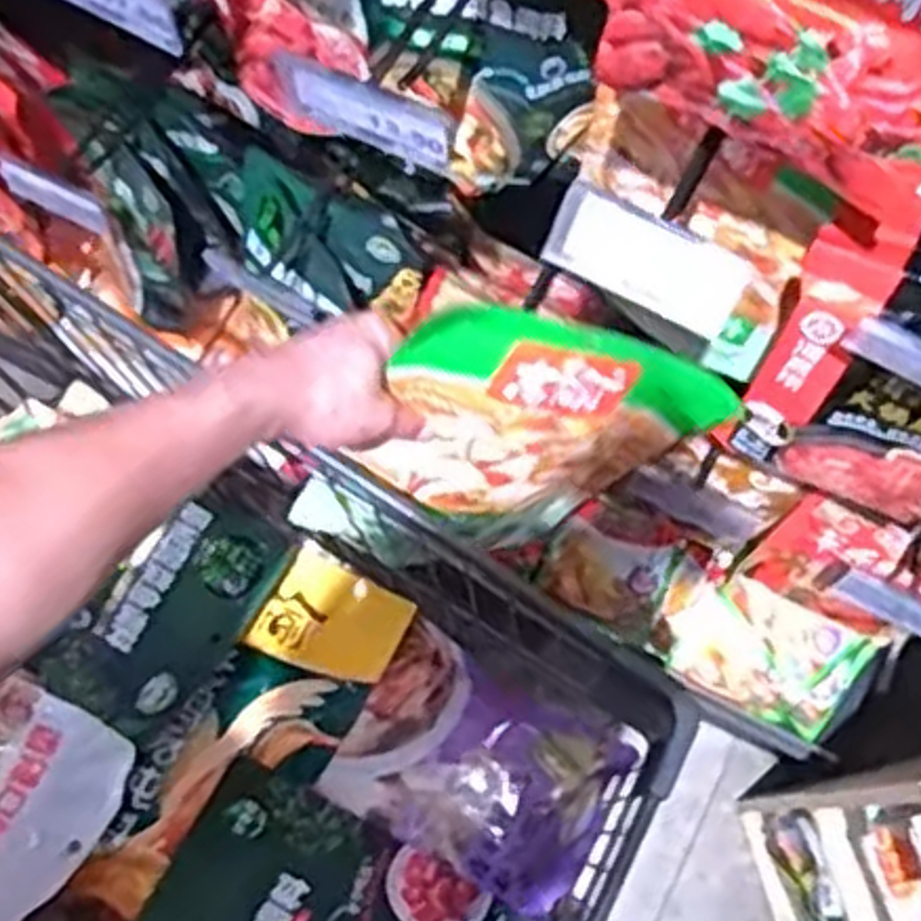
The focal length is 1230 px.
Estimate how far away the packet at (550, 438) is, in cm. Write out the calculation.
Opposite edges: (393, 396), (740, 396)
True span ≈ 21.5 cm
Span in the image = 740 - 393 = 347 px
Distance = focal length × true span / span in the image = 1230 × 21.5 / 347 = 76.2 cm
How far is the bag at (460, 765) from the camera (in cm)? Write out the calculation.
Opposite edges: (362, 704), (598, 835)
True span ≈ 19.9 cm
Span in the image = √((598 - 362)² + (835 - 704)²) = 270 px
Distance = focal length × true span / span in the image = 1230 × 19.9 / 270 = 90.7 cm
